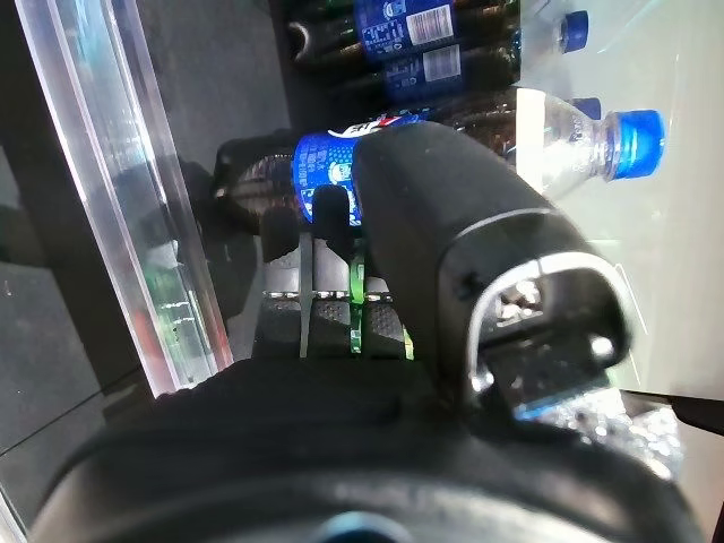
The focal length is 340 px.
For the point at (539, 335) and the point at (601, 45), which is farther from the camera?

The point at (601, 45).

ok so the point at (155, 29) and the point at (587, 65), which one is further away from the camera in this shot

The point at (587, 65).

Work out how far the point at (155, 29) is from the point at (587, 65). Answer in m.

Roughly 0.317 m.

